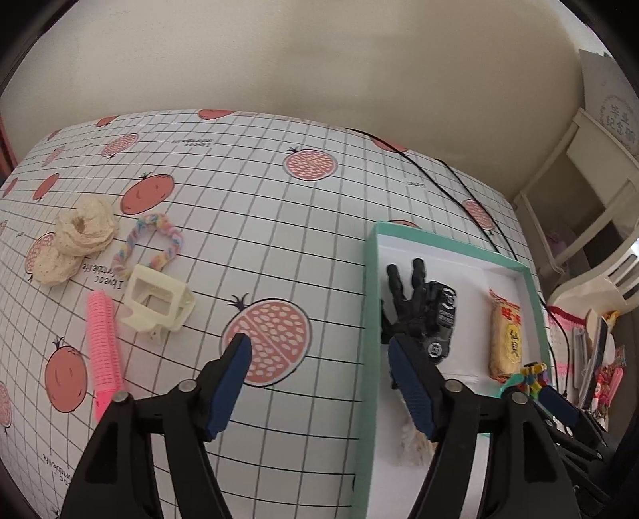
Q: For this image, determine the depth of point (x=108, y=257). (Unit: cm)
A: It's 17.5 centimetres away.
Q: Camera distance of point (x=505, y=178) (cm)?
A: Point (x=505, y=178) sits about 39.9 centimetres away.
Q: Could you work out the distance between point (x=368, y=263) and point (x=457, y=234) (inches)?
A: approx 6.0 inches
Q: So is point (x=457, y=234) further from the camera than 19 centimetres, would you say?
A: yes
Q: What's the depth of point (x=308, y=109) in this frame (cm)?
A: Maybe 38.7 centimetres.
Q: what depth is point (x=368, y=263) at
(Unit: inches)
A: Around 8.3 inches.
